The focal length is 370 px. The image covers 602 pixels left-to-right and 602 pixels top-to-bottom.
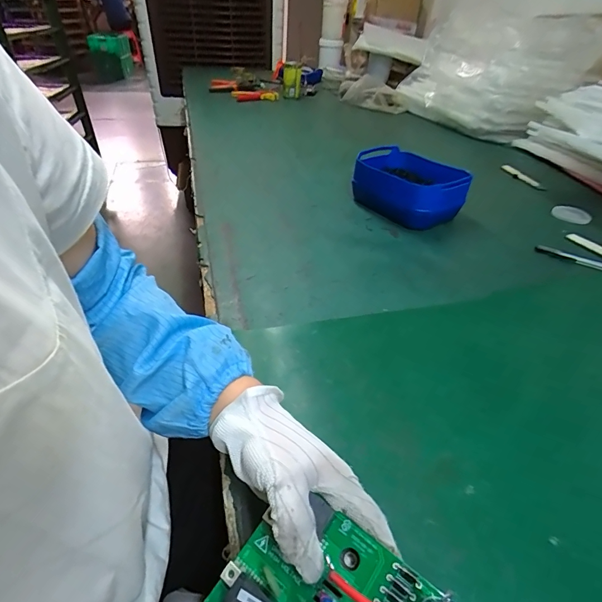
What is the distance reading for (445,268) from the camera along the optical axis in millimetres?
574

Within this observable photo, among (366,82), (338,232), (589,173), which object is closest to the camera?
(338,232)

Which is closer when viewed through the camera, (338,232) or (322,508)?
(322,508)

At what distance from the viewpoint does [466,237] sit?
25.88 inches

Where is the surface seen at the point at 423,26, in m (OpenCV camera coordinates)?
(0.609, -1.366, 1.941)

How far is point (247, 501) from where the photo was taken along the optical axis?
28.5cm

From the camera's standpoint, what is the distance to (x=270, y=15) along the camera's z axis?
6.638 ft

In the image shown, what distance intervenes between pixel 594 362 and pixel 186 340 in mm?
450

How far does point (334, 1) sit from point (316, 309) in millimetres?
1858

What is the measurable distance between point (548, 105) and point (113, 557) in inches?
54.52

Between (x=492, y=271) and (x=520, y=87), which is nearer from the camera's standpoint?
(x=492, y=271)

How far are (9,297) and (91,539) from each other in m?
0.123

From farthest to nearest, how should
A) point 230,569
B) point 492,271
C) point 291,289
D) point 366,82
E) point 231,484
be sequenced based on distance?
point 366,82
point 492,271
point 291,289
point 231,484
point 230,569

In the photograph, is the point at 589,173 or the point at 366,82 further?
the point at 366,82

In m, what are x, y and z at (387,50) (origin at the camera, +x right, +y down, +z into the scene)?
(0.368, -1.071, 1.657)

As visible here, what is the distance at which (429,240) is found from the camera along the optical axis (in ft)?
2.121

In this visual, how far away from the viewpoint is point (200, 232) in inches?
24.55

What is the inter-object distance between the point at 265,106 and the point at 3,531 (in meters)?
1.492

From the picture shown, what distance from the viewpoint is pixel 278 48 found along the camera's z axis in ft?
6.727

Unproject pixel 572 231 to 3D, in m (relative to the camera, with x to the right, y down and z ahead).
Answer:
(0.512, -0.129, 0.729)

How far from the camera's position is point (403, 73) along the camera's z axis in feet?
5.426

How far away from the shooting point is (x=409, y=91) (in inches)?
54.76

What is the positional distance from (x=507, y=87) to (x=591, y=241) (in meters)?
0.688
